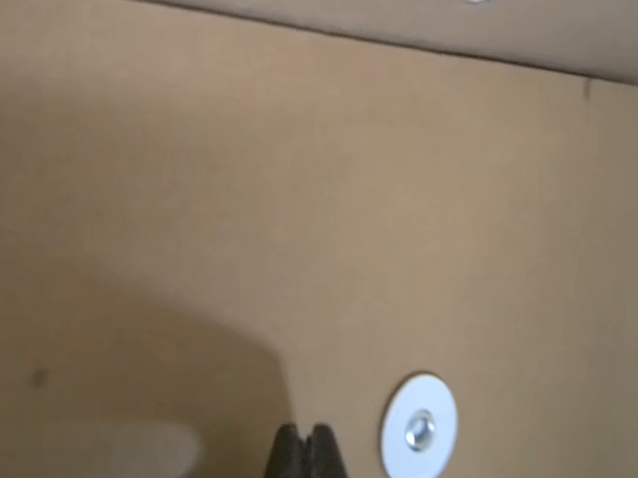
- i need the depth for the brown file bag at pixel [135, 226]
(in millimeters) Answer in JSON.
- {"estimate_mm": 92}
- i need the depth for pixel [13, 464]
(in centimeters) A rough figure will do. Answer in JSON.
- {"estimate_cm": 9}
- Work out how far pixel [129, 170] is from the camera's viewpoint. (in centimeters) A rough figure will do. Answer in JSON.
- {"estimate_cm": 9}
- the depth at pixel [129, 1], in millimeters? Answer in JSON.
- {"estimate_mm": 87}
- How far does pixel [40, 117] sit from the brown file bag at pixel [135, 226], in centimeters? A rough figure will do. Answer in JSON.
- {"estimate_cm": 2}
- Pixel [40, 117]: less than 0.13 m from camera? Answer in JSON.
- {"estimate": true}
